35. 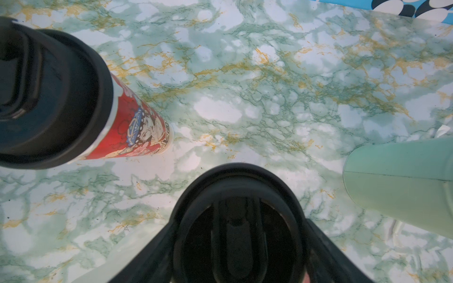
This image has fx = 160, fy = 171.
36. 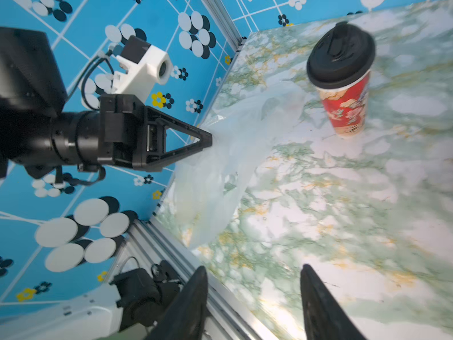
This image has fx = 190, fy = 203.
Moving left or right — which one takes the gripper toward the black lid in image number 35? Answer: left
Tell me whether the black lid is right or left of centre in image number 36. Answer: right
